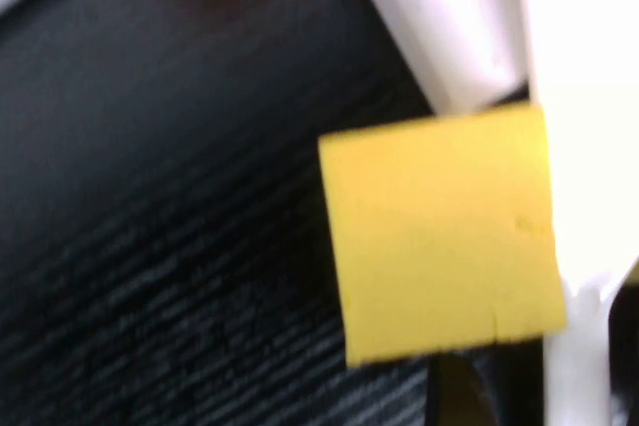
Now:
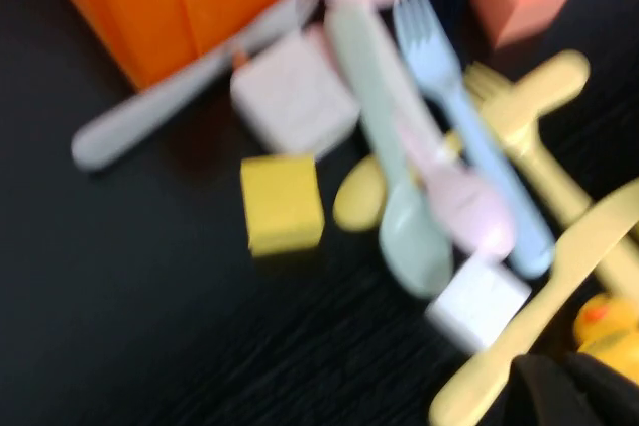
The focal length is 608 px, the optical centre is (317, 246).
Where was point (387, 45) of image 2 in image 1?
out of view
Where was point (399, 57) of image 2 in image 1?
out of view
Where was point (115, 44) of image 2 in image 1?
out of view
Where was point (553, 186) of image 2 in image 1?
out of view
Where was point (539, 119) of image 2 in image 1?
out of view
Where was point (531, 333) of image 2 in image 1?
out of view
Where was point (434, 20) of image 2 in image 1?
out of view
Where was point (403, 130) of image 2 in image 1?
out of view
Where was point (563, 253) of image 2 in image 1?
out of view
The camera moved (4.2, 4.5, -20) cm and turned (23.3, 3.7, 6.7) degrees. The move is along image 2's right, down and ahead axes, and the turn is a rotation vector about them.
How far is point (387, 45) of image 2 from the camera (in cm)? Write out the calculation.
Match in image 1: out of view, so can't triangulate
Estimated depth: about 37.2 cm
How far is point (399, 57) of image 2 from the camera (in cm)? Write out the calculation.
Match in image 1: out of view, so can't triangulate
Estimated depth: about 37.4 cm
